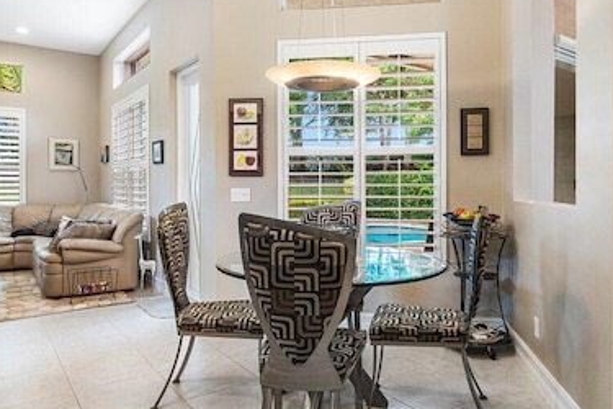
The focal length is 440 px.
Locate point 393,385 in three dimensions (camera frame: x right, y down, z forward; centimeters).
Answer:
(51, 105, 254)

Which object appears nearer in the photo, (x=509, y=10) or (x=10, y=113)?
(x=509, y=10)

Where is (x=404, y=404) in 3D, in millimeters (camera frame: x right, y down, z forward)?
(527, 1057, 2302)

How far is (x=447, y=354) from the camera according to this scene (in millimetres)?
2965

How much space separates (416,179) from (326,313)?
2.08 m

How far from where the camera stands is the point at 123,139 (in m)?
6.20

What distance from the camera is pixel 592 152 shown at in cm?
182

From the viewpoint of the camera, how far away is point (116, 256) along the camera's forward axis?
4.89 meters

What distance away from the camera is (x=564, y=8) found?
12.1 ft

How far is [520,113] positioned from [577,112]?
3.22 ft

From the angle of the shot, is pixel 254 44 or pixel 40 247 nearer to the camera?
pixel 254 44

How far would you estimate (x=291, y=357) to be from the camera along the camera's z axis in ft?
5.26

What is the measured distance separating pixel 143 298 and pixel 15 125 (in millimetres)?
4091

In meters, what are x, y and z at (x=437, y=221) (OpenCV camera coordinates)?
(1.02, 0.13, 3.32)

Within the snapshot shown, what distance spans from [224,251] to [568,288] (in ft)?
8.36

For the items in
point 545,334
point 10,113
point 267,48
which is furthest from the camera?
point 10,113

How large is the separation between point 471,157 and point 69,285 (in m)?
4.12

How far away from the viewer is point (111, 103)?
6.74 meters

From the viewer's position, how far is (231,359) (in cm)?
297

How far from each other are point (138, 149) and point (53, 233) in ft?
6.31

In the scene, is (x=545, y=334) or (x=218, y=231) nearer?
(x=545, y=334)

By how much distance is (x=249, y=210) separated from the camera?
12.1 feet

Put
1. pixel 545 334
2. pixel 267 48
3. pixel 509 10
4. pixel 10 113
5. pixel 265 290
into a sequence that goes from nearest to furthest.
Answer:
pixel 265 290, pixel 545 334, pixel 509 10, pixel 267 48, pixel 10 113
